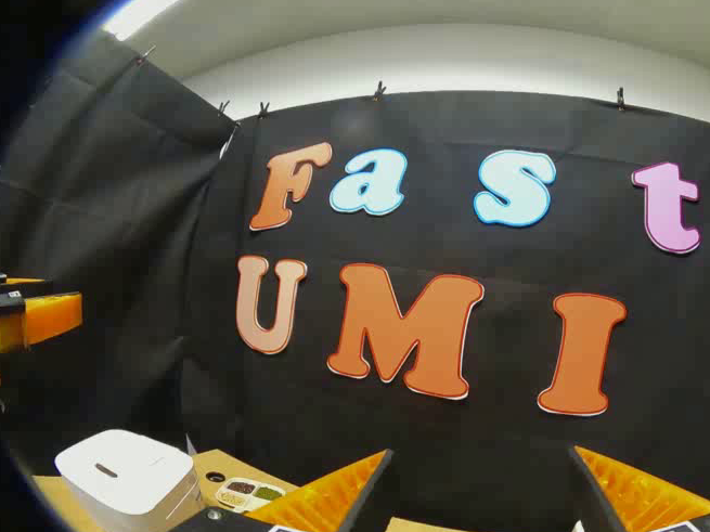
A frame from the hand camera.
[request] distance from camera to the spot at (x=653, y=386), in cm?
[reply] 48.7
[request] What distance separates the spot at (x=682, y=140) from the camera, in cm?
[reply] 58.6
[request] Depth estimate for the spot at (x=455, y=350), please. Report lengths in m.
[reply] 0.720
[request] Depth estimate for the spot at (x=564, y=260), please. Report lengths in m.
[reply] 0.664
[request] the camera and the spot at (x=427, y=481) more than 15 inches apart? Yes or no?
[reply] Yes
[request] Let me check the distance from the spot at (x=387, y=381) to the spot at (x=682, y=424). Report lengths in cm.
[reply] 70.7
